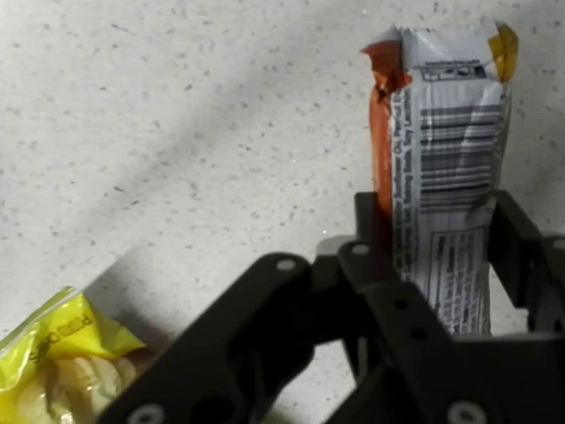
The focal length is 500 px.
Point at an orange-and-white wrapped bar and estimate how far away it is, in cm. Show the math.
Pixel: (457, 128)
Opposite edges: (372, 167), (499, 180)
Apparent span = √((499 − 372)² + (180 − 167)²) = 128 px
Actual span ≈ 3.7 cm
Distance from the camera = focal length × actual span / apparent span = 500 × 3.7 / 128 = 14.5 cm
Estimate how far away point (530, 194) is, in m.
0.252
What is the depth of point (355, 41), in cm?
21.6
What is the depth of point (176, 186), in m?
0.229
